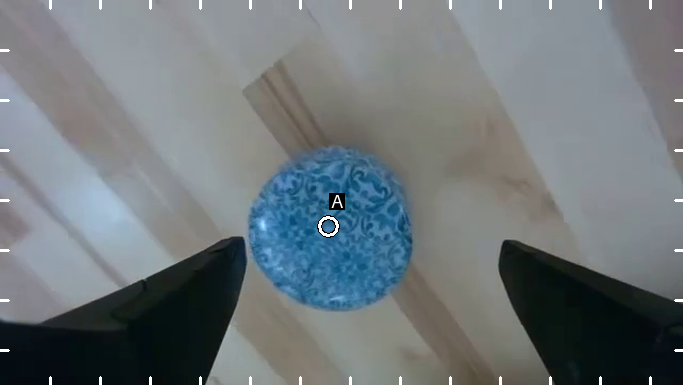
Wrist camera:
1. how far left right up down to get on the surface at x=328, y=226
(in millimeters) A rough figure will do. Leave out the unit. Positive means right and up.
-15, +2
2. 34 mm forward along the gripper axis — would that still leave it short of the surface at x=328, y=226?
no
